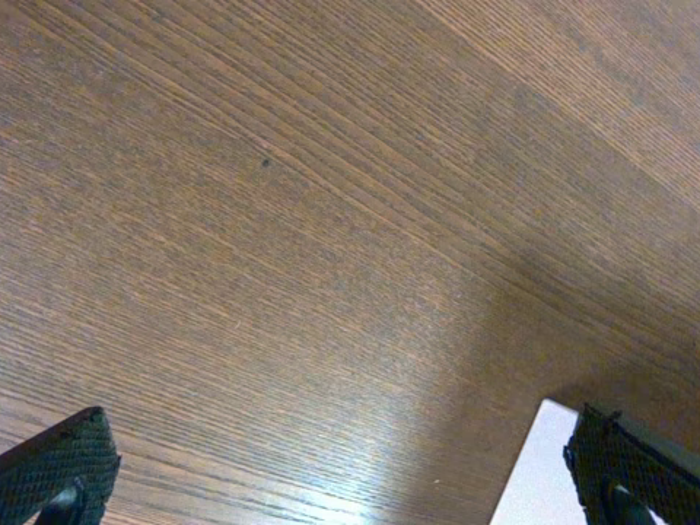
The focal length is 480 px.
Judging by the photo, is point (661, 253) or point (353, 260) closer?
point (353, 260)

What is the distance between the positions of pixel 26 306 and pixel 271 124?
0.434ft

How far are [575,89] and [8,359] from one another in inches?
12.32

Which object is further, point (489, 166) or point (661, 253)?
point (661, 253)

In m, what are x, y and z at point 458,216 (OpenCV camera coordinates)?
(0.058, -0.024, 0.252)

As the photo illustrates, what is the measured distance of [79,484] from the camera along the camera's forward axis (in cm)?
8.2

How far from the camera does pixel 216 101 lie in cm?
21.3

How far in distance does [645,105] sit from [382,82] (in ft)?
0.547

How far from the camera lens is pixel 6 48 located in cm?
18.9

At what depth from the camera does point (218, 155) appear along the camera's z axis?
0.215 meters

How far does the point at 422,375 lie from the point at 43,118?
0.699ft

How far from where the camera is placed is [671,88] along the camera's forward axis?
0.286 m

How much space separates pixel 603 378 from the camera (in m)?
0.289

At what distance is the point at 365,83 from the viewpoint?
0.762 feet

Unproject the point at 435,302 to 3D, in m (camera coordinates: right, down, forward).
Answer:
(0.045, 0.021, 0.251)

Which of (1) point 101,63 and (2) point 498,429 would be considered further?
(2) point 498,429

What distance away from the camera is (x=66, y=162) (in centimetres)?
19.8

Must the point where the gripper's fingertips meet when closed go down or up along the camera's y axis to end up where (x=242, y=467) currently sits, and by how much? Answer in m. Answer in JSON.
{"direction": "down", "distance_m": 0.066}

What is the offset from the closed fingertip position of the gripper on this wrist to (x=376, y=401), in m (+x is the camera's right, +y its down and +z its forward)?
(0.016, 0.039, 0.151)

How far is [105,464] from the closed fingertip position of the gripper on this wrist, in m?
0.047

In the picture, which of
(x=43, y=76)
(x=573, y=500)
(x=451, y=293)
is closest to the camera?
(x=43, y=76)

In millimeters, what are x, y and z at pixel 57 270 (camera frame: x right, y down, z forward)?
(-125, 3, 200)

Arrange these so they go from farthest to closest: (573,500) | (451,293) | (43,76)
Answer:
1. (573,500)
2. (451,293)
3. (43,76)

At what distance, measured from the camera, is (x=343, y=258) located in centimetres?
23.5

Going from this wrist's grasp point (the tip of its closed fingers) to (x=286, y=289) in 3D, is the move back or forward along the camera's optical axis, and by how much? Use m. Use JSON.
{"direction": "forward", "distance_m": 0.133}

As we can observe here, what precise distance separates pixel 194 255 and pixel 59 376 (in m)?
0.078

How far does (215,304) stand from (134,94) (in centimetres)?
9.9
